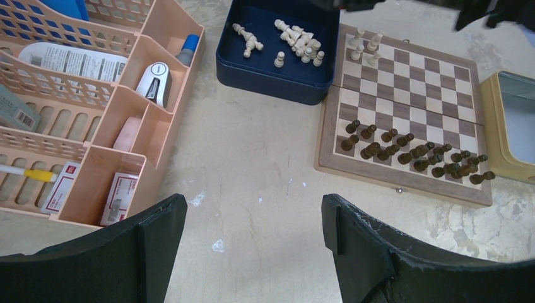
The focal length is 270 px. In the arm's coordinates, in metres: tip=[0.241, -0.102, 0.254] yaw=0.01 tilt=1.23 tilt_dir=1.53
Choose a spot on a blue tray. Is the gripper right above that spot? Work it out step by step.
Blue tray: pixel (298, 82)
Going straight down, the gripper lands at: (238, 239)
Error right in the picture ≈ 0.074 m
Error up in the picture ≈ 0.223 m
Picture right, in the arm's axes = (cos(yaw), sin(yaw)) = (cos(0.01), sin(0.01)) = (1.000, 0.010)
Picture up, in the arm's axes = (-sin(yaw), cos(yaw)) = (-0.010, 1.000)
Move = error right · picture right + error up · picture up = 0.074 · (1.000, 0.010) + 0.223 · (-0.010, 1.000) = (0.072, 0.224) m
Target = tip + move = (0.241, -0.102) + (0.072, 0.224) = (0.313, 0.122) m
Length of the move = √(0.072² + 0.224²) = 0.235 m
Lined up (within 0.02 m)? 0.235 ≥ 0.02, so no
